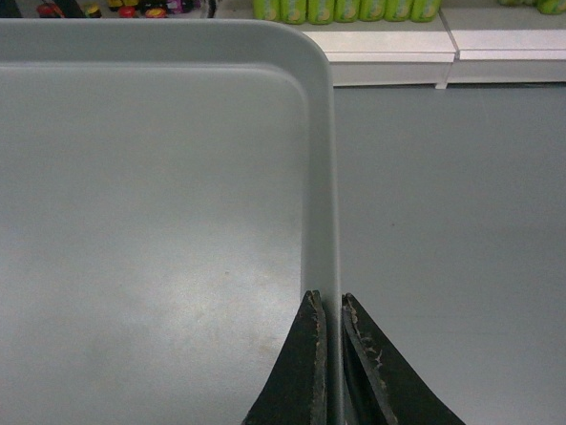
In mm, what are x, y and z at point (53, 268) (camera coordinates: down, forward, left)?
(17, 115, 69)

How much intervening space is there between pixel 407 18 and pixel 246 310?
163.7 cm

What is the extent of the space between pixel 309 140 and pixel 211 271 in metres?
0.058

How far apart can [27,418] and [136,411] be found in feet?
0.089

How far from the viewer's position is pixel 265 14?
4.695ft

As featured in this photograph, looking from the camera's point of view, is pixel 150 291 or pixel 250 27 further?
pixel 250 27

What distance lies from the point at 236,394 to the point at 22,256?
7.9cm

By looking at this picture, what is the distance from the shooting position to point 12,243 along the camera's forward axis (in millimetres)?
120

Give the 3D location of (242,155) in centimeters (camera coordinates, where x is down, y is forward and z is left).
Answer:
(-2.0, 13.6, 1.4)

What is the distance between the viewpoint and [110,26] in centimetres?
14.8

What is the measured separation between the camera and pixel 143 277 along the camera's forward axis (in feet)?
0.370

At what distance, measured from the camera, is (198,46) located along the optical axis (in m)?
0.151

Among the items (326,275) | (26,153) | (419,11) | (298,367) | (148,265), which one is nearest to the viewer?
(298,367)

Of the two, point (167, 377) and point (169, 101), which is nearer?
point (167, 377)

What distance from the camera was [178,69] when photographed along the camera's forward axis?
15.6 centimetres

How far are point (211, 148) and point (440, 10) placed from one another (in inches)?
67.18

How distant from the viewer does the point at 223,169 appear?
5.24 inches

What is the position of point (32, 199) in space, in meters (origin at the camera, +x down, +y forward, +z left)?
(-0.004, 0.128, 0.083)

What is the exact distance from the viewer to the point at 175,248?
118 millimetres

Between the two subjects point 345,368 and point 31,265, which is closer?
point 345,368

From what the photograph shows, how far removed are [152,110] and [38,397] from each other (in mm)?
100

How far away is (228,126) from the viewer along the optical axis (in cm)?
14.2

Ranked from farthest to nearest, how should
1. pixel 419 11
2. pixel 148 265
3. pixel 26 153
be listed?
pixel 419 11 > pixel 26 153 > pixel 148 265
